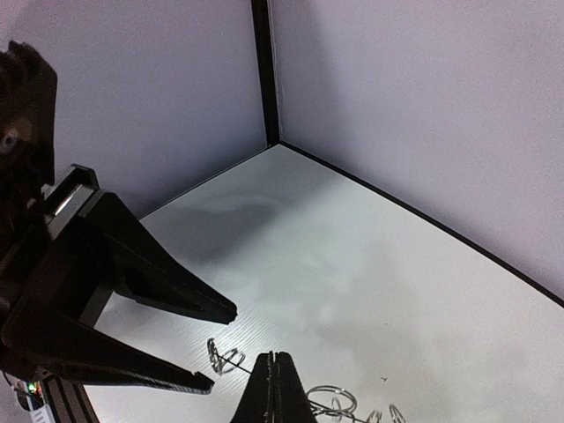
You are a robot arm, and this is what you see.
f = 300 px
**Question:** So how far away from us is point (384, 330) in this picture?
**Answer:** 41.9 centimetres from the camera.

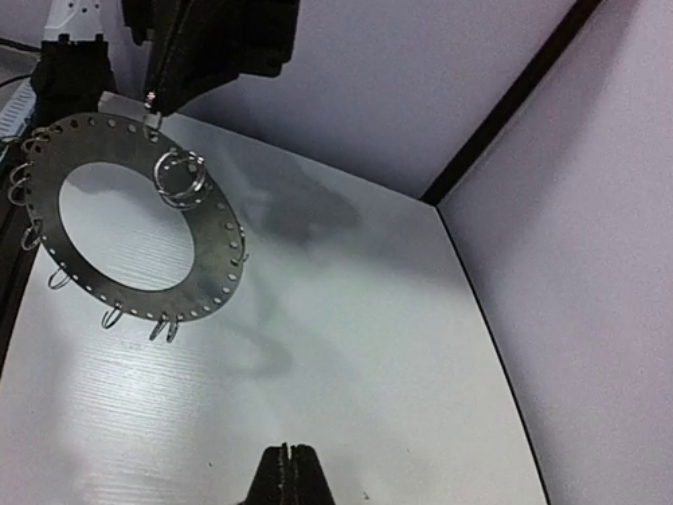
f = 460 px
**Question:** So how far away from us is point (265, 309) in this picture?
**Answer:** 54.1 centimetres from the camera.

